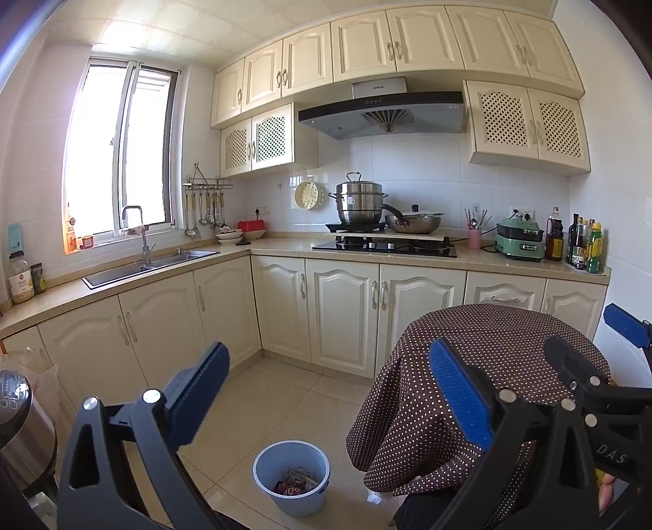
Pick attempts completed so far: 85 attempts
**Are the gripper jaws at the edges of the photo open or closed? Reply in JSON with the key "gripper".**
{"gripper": "open"}

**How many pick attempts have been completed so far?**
85 attempts

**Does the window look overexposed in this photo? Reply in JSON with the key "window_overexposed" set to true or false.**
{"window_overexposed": true}

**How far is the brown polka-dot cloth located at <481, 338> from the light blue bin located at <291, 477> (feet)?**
2.7

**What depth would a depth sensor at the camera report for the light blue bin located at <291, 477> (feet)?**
2.3

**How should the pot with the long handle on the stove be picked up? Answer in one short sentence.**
Grip it firmly by its long handle and keep it level so the lid doesn't slide off.

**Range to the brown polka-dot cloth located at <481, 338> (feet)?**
1.7

